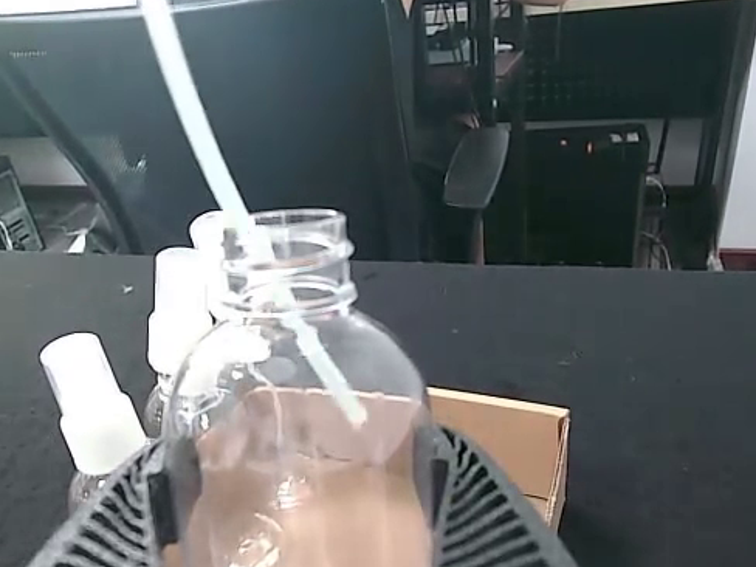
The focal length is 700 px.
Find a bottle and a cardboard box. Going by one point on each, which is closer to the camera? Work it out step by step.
Bottle: pixel (307, 487), depth ≈ 11.3 cm
Cardboard box: pixel (524, 434), depth ≈ 29.4 cm
Comparison: 11.3 < 29.4
Closer to the camera: bottle
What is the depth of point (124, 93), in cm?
78.8
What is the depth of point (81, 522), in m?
0.10
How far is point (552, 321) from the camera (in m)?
0.40
